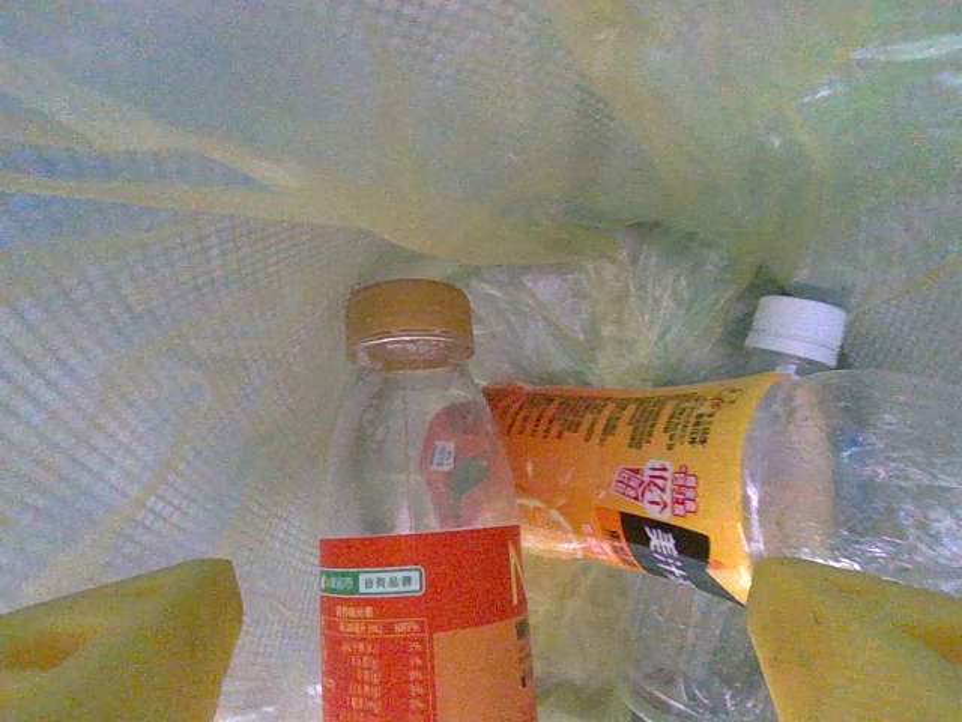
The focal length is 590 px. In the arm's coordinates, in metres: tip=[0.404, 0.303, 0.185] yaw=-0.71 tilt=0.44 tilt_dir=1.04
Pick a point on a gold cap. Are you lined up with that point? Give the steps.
Gold cap: at (409, 307)
Where the gripper would land: (511, 484)
Offset right in the image ≈ -0.029 m
Offset up in the image ≈ 0.050 m
Image right, in the arm's axes = (cos(yaw), sin(yaw)) = (cos(-0.71), sin(-0.71)) = (0.758, -0.652)
Image up, in the arm's axes = (-sin(yaw), cos(yaw)) = (0.652, 0.758)
Move = offset right · image right + offset up · image up = -0.029 · (0.758, -0.652) + 0.050 · (0.652, 0.758) = (0.011, 0.057) m
Goal = tip + move = (0.404, 0.303) + (0.011, 0.057) = (0.415, 0.360) m
Distance to move = √(0.011² + 0.057²) = 0.058 m
Lined up (within 0.02 m)? 0.058 ≥ 0.02, so no
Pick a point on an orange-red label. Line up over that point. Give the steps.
Orange-red label: at (426, 643)
Where the gripper would land: (511, 484)
Offset right in the image ≈ -0.019 m
Offset up in the image ≈ -0.031 m
Image right, in the arm's axes = (cos(yaw), sin(yaw)) = (cos(-0.71), sin(-0.71)) = (0.758, -0.652)
Image up, in the arm's axes = (-sin(yaw), cos(yaw)) = (0.652, 0.758)
Move = offset right · image right + offset up · image up = -0.019 · (0.758, -0.652) + (-0.031) · (0.652, 0.758) = (-0.035, -0.011) m
Goal = tip + move = (0.404, 0.303) + (-0.035, -0.011) = (0.369, 0.292) m
Distance to move = √((-0.035)² + (-0.011)²) = 0.037 m
Lined up before moving (within 0.02 m)? 0.037 ≥ 0.02, so no
